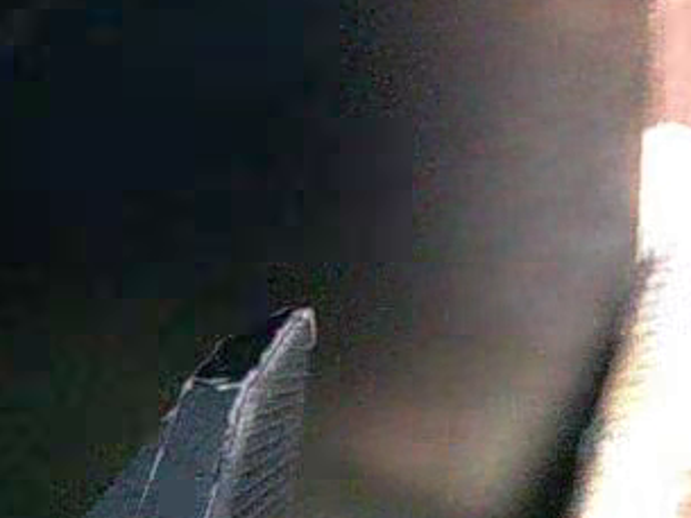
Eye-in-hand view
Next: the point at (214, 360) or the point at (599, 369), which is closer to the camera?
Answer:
The point at (214, 360) is nearer the lens.
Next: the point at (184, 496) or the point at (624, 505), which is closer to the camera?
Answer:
The point at (184, 496) is nearer the lens.
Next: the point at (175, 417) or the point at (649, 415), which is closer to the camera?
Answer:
The point at (175, 417) is nearer the lens.
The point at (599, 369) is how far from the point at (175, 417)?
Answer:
Close to 40.9 cm.
